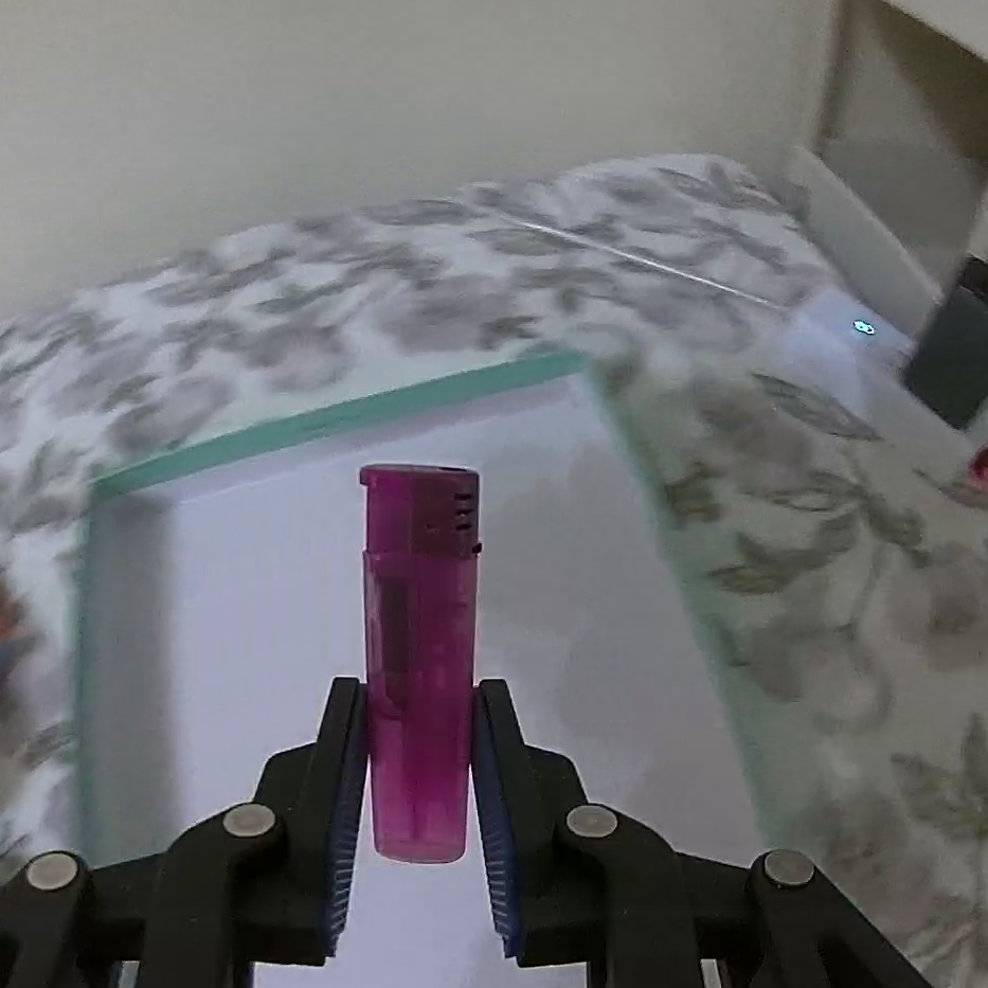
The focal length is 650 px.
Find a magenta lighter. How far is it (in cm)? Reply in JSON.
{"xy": [418, 629], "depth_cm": 11.2}
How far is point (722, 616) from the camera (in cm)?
23.1
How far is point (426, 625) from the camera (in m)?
0.112
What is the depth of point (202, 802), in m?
0.223
